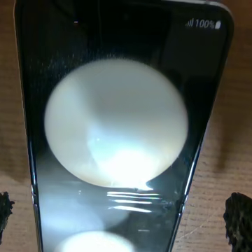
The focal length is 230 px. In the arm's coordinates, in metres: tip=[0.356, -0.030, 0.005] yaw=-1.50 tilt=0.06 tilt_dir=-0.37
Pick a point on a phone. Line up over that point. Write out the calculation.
Phone: at (116, 126)
Going straight down, the gripper lands at: (115, 194)
Offset right in the picture ≈ -0.001 m
Offset up in the picture ≈ 0.034 m
Picture right, in the arm's axes = (cos(yaw), sin(yaw)) = (cos(-1.50), sin(-1.50)) = (0.071, -0.997)
Picture up, in the arm's axes = (-sin(yaw), cos(yaw)) = (0.997, 0.071)
Move = offset right * picture right + offset up * picture up = -0.001 * (0.071, -0.997) + 0.034 * (0.997, 0.071) = (0.034, 0.003) m
New position = tip + move = (0.356, -0.030) + (0.034, 0.003) = (0.390, -0.027) m
Distance to move = sqrt(0.034^2 + 0.003^2) = 0.034 m
Already lined up (within 0.02 m)? 0.034 >= 0.02, so no
